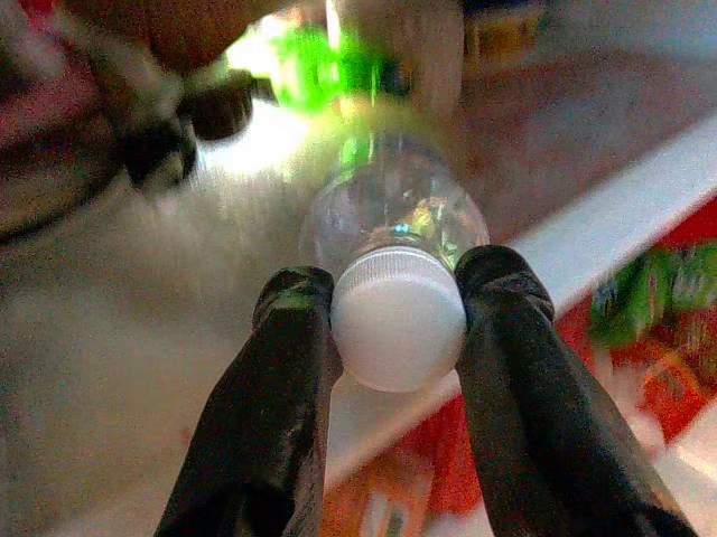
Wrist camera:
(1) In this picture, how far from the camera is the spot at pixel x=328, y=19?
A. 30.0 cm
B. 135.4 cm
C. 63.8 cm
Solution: A
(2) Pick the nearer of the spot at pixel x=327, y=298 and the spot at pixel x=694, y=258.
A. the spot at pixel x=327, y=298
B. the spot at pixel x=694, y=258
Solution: A
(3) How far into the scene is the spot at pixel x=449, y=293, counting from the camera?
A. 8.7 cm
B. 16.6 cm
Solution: A
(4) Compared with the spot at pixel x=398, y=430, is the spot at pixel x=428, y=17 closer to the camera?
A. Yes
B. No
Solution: B
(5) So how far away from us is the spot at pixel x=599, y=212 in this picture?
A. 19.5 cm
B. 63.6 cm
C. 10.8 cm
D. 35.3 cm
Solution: A
